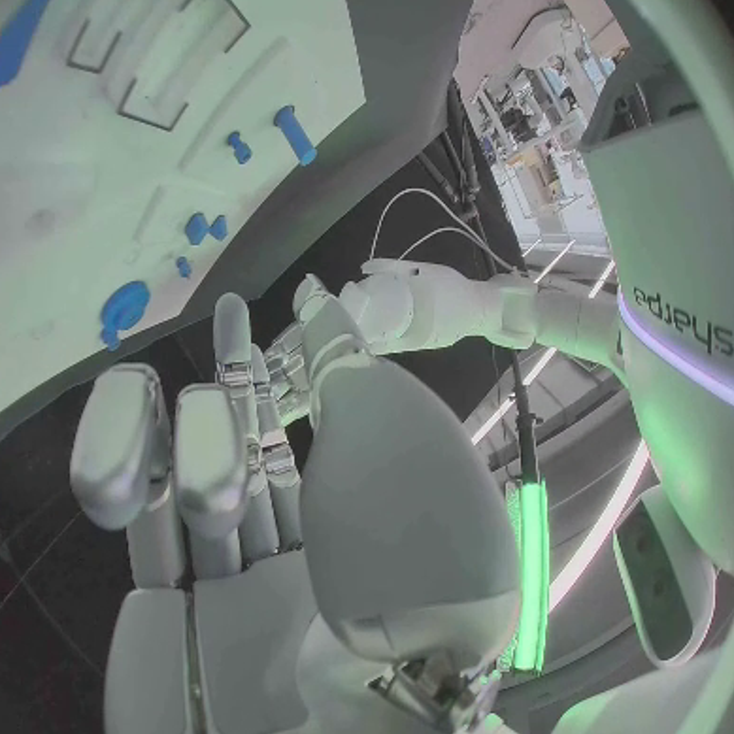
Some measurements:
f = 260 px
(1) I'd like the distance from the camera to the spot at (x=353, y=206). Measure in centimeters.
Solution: Estimated at 67.8 cm.
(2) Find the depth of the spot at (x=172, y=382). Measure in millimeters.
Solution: Around 808 mm.
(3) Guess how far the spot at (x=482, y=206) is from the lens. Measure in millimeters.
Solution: Roughly 1202 mm.
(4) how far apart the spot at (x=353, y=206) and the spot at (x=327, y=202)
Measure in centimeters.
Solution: About 21.0 cm apart.
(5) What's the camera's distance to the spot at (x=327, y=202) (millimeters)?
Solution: Roughly 492 mm from the viewpoint.
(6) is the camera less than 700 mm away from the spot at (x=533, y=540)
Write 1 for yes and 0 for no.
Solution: 1
